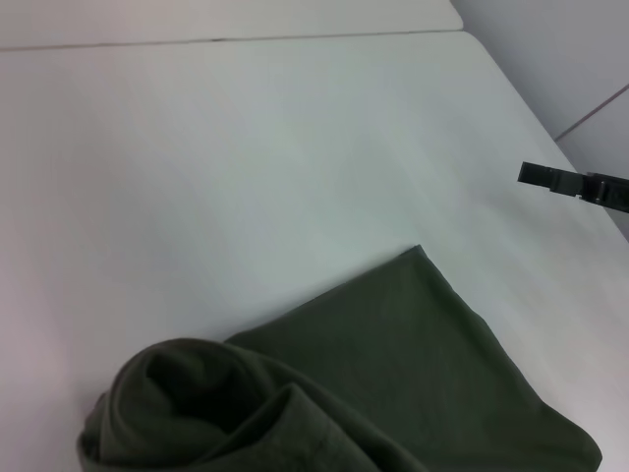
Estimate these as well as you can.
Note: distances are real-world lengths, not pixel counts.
Length of the straight line joining point 458,300 and point 110,46? Tell me briefly. Answer: Roughly 35 centimeters.
camera distance: point 489,257 less than point 210,84? Return a boolean. Answer: False
distance camera point 110,46
Tell me briefly. Answer: 46 centimeters from the camera.
